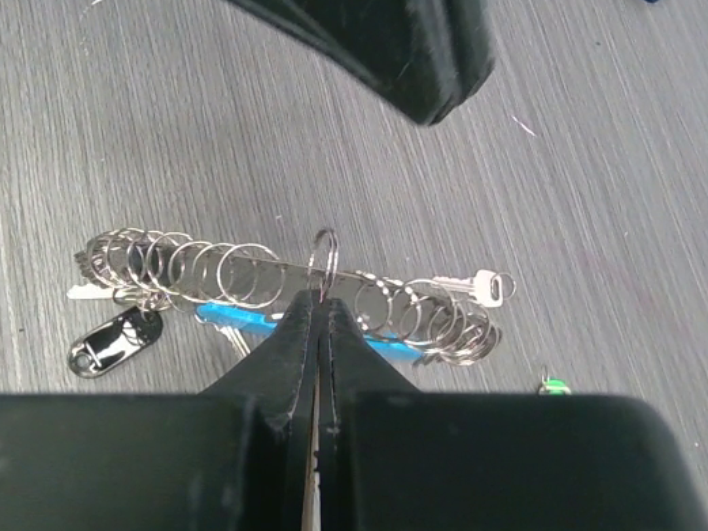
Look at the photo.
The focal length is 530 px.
The surface at (x=209, y=217) lies at roughly 296mm from the camera.
The z-distance from the camera to the surface at (x=283, y=56) is 335mm.
The depth at the surface at (x=479, y=61) is 125mm.
Of the surface at (x=453, y=236) and the surface at (x=363, y=386), the one sitting further away is the surface at (x=453, y=236).
Relative to the camera, the surface at (x=688, y=376) sits at a depth of 391mm.
